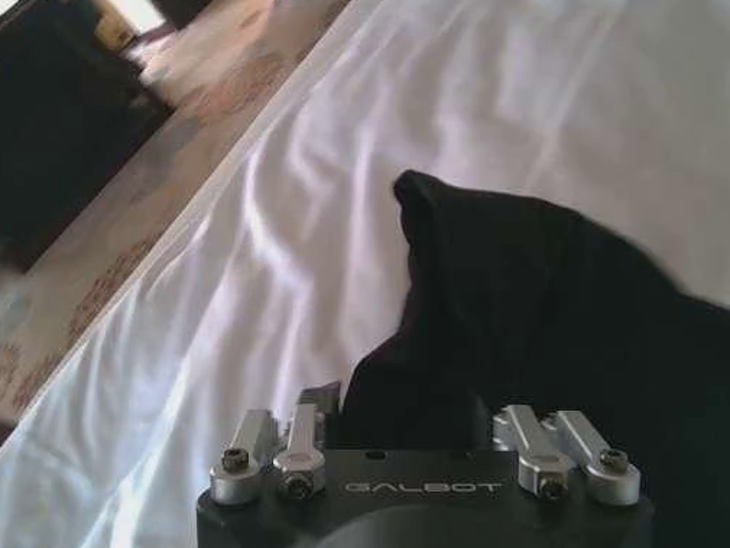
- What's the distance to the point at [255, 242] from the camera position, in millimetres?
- 510 millimetres
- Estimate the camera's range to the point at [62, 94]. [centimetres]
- 287.1 centimetres
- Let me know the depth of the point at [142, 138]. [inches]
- 121.1 inches
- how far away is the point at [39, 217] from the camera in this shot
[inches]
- 110.7 inches
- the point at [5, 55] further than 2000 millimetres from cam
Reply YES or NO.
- YES
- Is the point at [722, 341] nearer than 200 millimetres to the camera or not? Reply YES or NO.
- NO
